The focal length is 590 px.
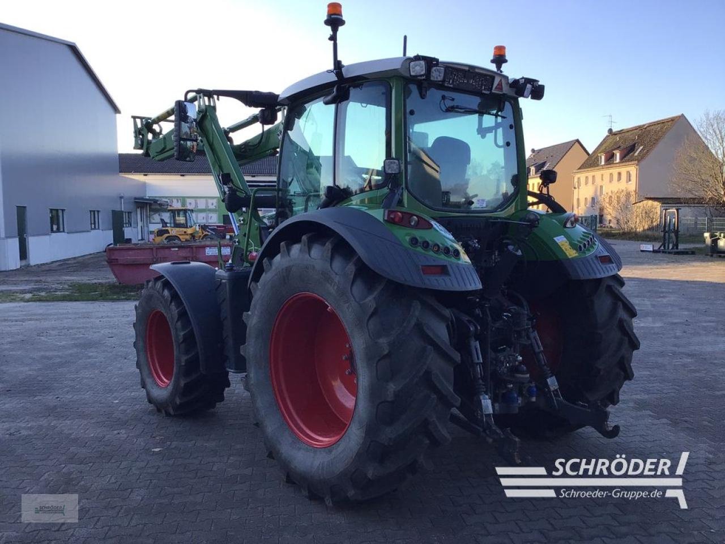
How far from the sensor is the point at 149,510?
3.44 m

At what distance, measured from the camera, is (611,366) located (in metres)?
4.04

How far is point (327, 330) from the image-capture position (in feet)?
13.1

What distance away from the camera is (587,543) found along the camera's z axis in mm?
3064

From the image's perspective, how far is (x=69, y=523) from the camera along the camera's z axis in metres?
3.29

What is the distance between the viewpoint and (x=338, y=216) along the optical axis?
335 centimetres

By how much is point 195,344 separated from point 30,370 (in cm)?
324

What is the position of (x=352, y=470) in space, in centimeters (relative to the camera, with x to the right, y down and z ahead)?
(-6, 105, 311)

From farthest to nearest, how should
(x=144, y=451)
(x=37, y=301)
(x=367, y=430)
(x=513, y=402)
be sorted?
1. (x=37, y=301)
2. (x=144, y=451)
3. (x=513, y=402)
4. (x=367, y=430)

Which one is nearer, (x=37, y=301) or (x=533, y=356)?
(x=533, y=356)

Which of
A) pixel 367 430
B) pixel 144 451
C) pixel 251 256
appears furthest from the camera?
pixel 251 256

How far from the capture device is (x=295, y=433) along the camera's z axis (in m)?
3.69

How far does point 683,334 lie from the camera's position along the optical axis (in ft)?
29.7

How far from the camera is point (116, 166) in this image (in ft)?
119

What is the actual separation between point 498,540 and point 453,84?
8.94 ft

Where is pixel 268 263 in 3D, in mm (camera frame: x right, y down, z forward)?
(-613, -57, 3807)

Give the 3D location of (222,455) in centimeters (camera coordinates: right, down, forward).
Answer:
(-102, 134, 428)

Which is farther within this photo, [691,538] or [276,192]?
[276,192]

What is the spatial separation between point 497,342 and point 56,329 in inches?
324

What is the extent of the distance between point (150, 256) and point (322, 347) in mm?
12319

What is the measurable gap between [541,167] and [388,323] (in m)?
59.3

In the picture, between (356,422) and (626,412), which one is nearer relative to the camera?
(356,422)

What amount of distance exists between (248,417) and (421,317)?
2683 millimetres
